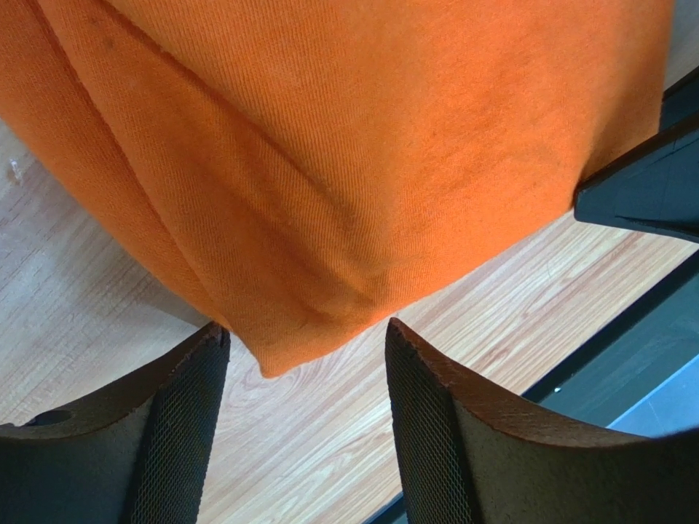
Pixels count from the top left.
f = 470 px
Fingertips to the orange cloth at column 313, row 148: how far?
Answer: Measured from the fingertips, the orange cloth at column 313, row 148 is 6.5cm away.
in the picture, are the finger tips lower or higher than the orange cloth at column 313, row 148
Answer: The finger tips are lower in the picture.
